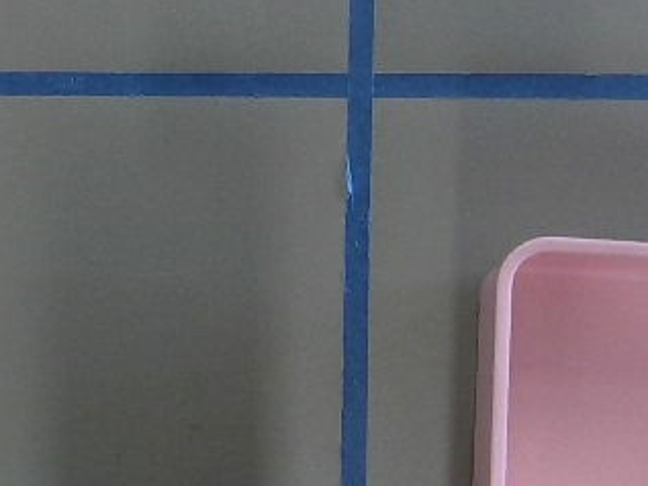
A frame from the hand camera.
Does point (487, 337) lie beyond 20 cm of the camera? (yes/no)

Yes

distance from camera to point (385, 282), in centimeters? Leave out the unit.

38.1

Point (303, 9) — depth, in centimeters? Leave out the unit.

38.2

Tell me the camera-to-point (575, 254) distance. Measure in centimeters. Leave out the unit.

28.5

